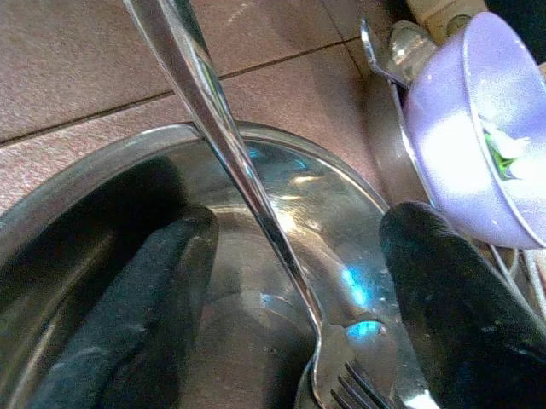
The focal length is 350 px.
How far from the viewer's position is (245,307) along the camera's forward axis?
0.125 m

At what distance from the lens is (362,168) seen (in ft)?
0.636

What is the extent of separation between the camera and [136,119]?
113 millimetres

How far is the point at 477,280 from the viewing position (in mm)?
64

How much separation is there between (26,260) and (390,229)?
0.279 feet

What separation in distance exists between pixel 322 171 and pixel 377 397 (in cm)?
8.7

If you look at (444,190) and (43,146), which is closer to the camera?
(43,146)

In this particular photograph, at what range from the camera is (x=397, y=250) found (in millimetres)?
89

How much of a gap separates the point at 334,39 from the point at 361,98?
1.66 inches

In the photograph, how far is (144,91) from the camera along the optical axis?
11.8 cm

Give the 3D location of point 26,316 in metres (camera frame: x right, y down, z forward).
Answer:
(-0.053, 0.024, 0.073)

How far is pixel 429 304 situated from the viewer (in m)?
0.073

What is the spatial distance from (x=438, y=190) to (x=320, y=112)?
0.253ft

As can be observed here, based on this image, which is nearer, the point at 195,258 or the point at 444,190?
the point at 195,258

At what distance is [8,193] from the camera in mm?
82

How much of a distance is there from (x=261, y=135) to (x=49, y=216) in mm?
63

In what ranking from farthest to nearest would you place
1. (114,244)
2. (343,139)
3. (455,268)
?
1. (343,139)
2. (114,244)
3. (455,268)

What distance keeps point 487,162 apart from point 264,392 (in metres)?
0.137

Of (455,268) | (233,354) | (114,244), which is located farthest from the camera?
(233,354)

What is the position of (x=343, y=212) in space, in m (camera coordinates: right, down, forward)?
(0.027, 0.003, 0.138)

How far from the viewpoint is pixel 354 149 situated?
0.636ft

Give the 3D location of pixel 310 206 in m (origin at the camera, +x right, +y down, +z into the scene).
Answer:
(0.014, 0.001, 0.138)

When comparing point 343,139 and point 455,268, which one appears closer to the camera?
point 455,268
